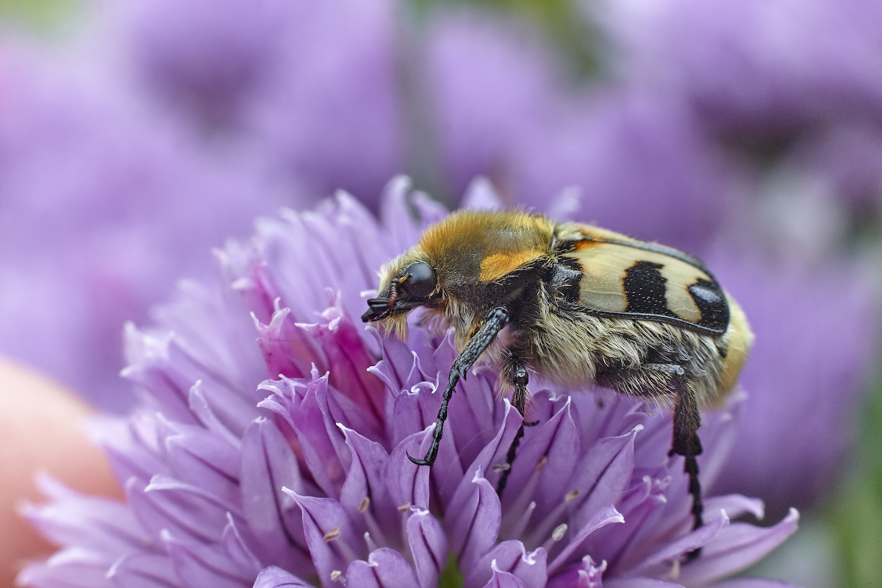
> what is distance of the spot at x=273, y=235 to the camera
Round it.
Approx. 5cm
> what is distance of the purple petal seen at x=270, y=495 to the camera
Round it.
Approx. 4cm
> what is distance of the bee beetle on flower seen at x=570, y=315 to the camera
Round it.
Approx. 4cm
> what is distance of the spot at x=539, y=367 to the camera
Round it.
Approx. 4cm
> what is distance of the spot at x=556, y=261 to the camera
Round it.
Approx. 4cm
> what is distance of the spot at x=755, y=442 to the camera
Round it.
Approx. 6cm
